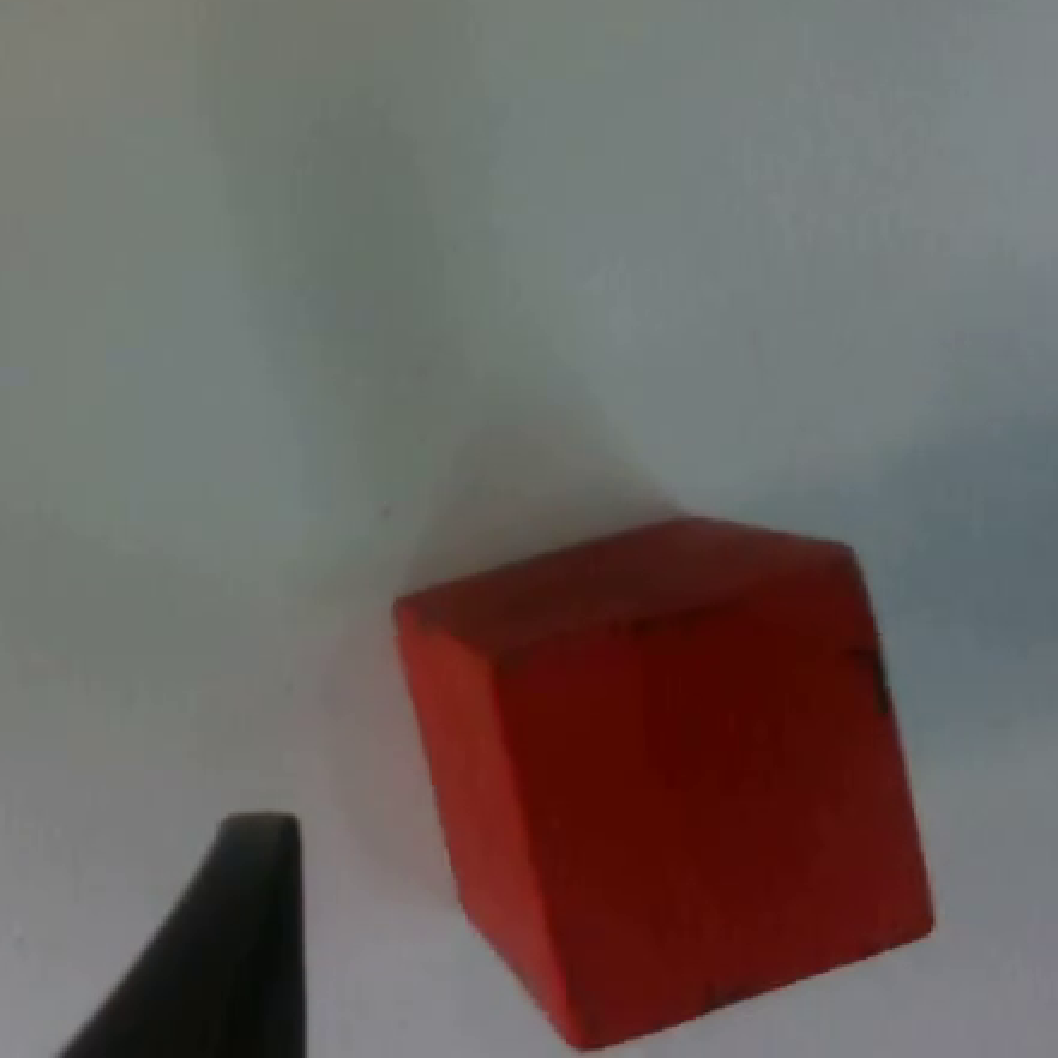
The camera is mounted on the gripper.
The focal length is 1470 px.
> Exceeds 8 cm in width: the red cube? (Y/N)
N.
